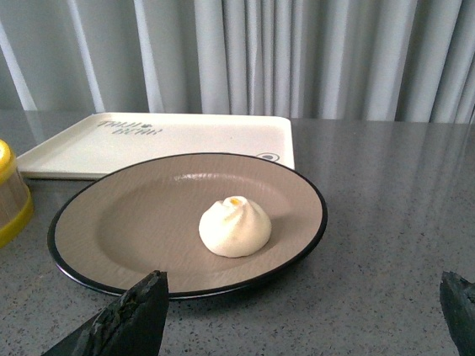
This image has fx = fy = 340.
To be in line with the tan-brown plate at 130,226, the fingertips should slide 13.3 centimetres to the left.
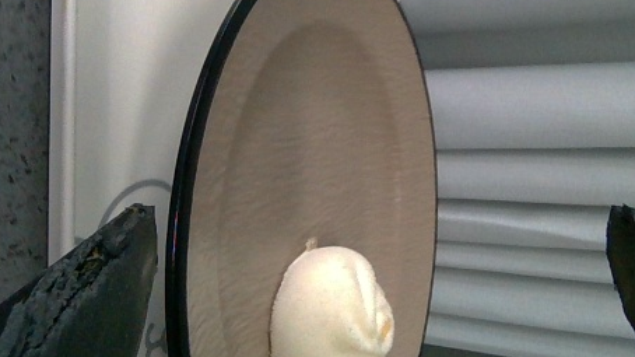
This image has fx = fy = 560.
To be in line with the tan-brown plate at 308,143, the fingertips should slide 1.6 centimetres to the left.
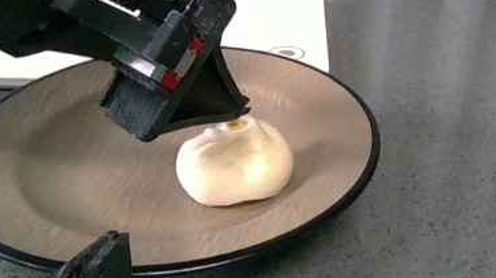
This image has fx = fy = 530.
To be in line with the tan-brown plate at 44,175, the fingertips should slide 14.0 centimetres to the left.
